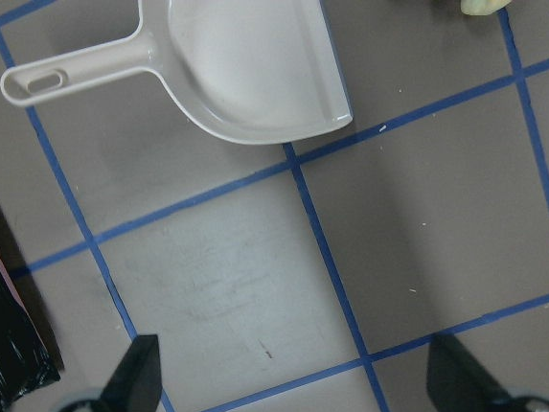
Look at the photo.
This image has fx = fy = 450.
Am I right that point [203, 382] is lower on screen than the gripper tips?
Yes.

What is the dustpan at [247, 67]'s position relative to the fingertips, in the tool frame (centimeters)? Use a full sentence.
The three-part move needed to put the fingertips on the dustpan is 3.4cm to the left, 13.7cm up and 32.3cm forward.

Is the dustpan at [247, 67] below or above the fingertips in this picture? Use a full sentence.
In the picture, the dustpan at [247, 67] is above the fingertips.

